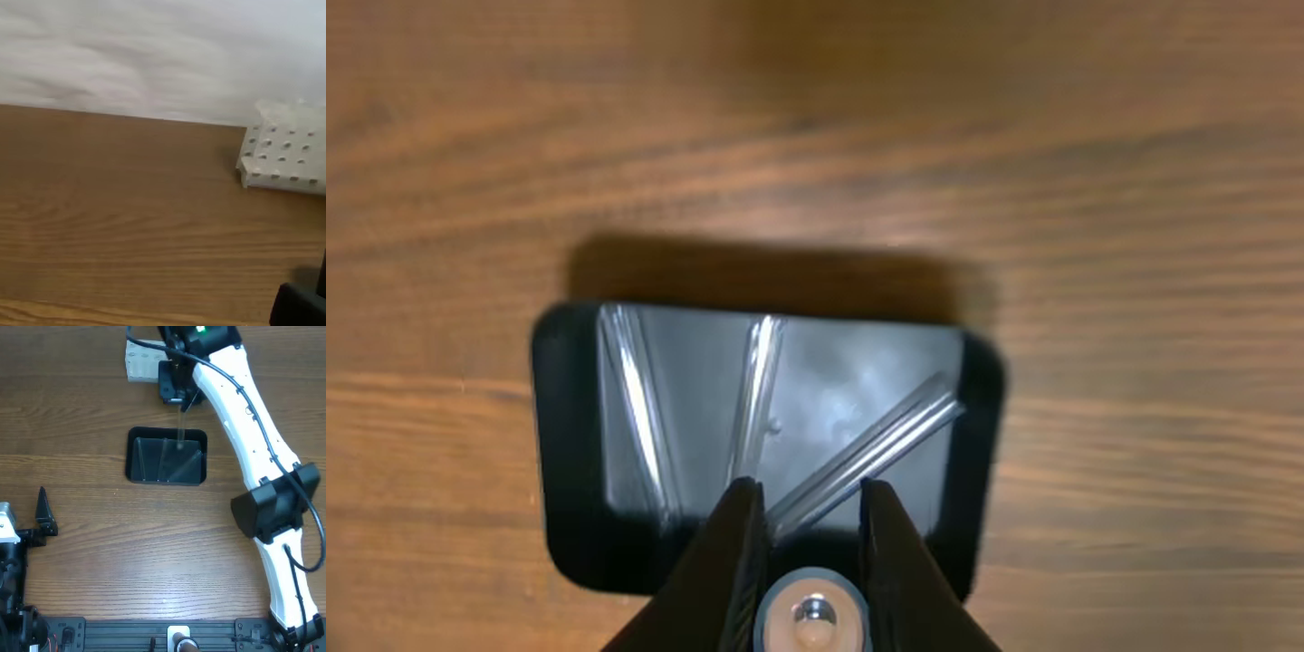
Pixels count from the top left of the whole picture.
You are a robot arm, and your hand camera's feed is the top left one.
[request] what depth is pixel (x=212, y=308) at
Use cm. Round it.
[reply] 33 cm
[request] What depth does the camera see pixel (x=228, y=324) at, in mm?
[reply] 318 mm
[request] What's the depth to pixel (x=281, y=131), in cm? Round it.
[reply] 48 cm
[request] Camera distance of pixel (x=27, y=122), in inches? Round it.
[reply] 22 in
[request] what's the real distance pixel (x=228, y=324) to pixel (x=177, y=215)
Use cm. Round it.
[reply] 13 cm
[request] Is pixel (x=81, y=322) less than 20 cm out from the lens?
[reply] Nope
